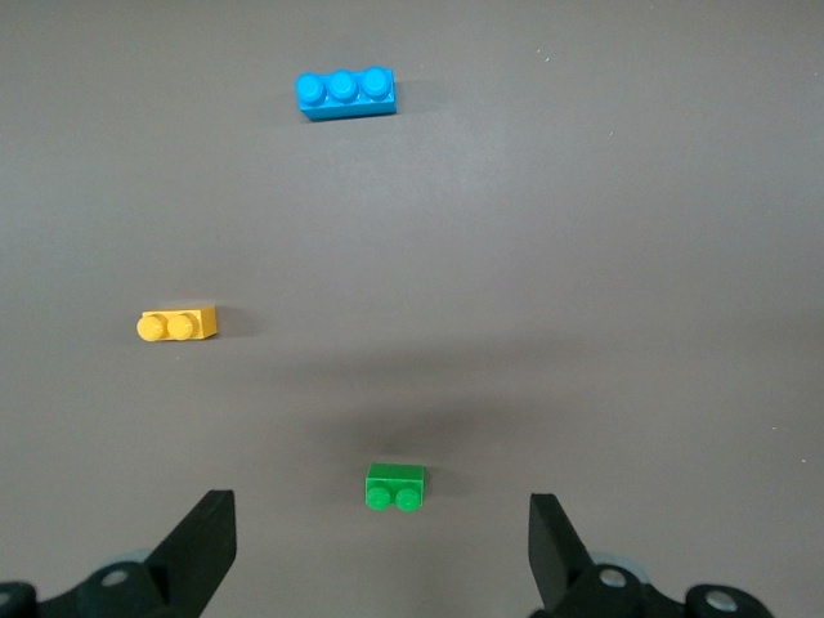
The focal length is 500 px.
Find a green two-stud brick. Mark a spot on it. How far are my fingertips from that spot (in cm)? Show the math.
Where the fingertips would meet: pixel (384, 503), depth ~ 16.4 cm
Green two-stud brick: pixel (395, 486), depth ~ 53.6 cm
Ahead = object depth - fingertip depth = 53.6 - 16.4 = 37.2 cm
Right of the fingertips ~ -1.1 cm
Down from the fingertips ~ 12.2 cm
Distance = sqrt(ahead**2 + right**2 + down**2) = sqrt(37.2**2 + (-1.1)**2 + 12.2**2) = 39.2 cm
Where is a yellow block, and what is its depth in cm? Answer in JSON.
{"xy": [178, 325], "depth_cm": 50.6}
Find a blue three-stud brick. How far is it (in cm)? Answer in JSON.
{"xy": [346, 93], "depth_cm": 46.9}
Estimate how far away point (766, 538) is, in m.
0.583
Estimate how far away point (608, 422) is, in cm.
56.6
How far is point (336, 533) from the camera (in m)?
0.593
